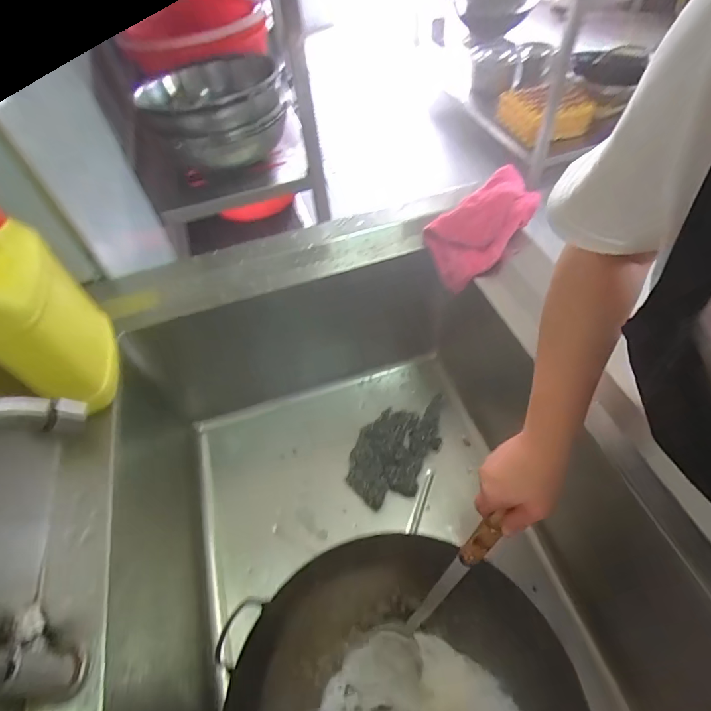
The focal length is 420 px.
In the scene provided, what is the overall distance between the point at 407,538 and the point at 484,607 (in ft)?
0.42

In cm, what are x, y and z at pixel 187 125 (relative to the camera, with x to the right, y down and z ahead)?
(-36.7, -50.2, 92.8)

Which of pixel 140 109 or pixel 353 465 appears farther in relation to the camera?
pixel 140 109

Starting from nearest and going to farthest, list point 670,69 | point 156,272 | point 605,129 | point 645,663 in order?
point 670,69 < point 645,663 < point 156,272 < point 605,129

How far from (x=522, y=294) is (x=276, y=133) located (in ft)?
2.69

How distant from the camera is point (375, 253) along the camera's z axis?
2.137 ft

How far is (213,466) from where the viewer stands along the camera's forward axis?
72.2 cm

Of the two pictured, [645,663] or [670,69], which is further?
[645,663]

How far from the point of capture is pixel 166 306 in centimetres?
60.9

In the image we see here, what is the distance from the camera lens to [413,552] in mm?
557

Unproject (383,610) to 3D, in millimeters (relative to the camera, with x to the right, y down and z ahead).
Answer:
(38, 342, 570)

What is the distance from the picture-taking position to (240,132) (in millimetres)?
989

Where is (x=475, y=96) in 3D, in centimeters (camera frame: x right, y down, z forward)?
(54.6, -117.5, 192.8)

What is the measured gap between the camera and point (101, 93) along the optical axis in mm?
1043

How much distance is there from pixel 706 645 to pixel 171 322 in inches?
28.95

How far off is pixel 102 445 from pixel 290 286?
1.091ft

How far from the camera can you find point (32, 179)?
511mm

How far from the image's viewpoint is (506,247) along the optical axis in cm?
59.2

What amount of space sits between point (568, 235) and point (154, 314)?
529 mm

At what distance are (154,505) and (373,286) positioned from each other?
52.8cm

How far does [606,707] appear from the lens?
45.0cm

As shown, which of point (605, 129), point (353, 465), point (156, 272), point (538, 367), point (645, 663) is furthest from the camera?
point (605, 129)
